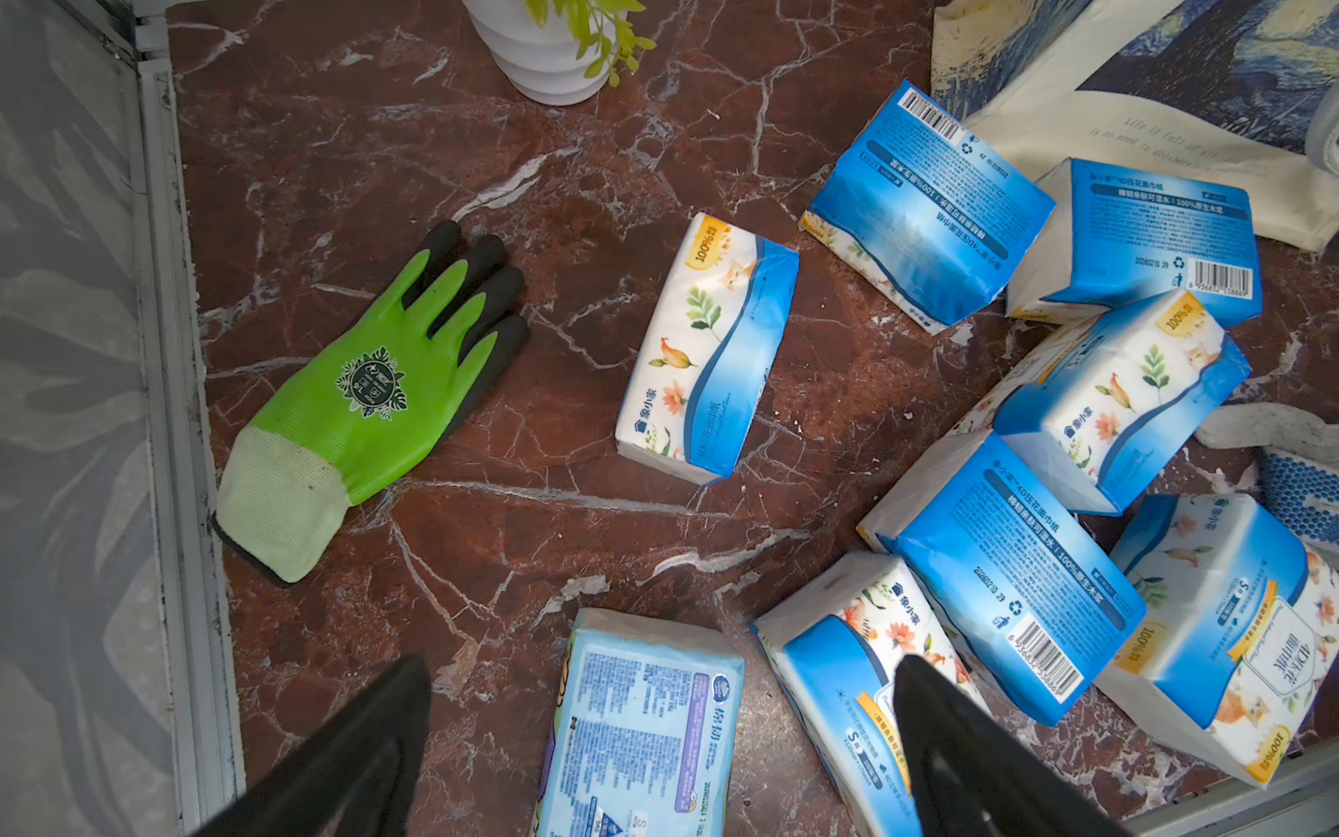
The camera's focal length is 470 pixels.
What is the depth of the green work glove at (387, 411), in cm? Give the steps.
Physical size ≈ 9.2 cm
Opposite edges: (323, 350), (428, 451)
Apparent size = √((428 − 323)² + (451 − 350)²) = 146 px
Distance from the camera = focal length × physical size ÷ apparent size = 470 × 9.2 ÷ 146 = 29.6 cm
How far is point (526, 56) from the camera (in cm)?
31.3
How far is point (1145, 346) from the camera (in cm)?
27.9
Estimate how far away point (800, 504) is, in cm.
33.8
